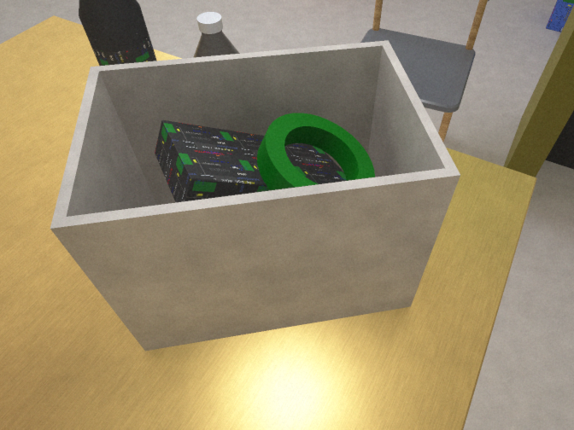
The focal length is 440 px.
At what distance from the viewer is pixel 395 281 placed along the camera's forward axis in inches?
17.57

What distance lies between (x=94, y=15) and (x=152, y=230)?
36.6 centimetres

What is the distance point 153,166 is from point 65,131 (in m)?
0.276

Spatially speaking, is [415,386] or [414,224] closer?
[414,224]

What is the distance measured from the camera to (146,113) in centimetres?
47.8

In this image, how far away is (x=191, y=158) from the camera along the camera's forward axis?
15.07 inches

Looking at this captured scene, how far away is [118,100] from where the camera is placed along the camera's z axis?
461mm

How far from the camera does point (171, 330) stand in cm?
45.8

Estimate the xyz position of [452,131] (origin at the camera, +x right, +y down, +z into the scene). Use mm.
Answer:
(794, -399, 2046)

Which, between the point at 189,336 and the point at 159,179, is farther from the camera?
the point at 159,179

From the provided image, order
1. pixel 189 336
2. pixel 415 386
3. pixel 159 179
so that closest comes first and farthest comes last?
pixel 415 386 < pixel 189 336 < pixel 159 179

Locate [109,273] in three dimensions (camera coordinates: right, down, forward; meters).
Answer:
(-0.143, 0.047, 0.365)

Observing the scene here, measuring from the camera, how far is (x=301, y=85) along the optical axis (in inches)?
18.67

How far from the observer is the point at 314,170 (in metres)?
0.454

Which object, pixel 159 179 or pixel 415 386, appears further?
pixel 159 179

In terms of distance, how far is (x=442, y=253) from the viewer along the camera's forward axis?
54.3 cm

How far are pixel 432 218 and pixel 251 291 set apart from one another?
7.12 inches

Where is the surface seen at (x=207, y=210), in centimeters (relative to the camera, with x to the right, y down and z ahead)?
(-5.7, -0.3, 32.1)

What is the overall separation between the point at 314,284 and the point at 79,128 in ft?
0.819

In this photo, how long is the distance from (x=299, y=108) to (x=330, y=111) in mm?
38

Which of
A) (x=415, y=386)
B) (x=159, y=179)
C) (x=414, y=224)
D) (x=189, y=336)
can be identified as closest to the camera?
(x=414, y=224)

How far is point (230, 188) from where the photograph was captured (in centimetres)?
37.6

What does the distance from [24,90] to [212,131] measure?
53.5 cm
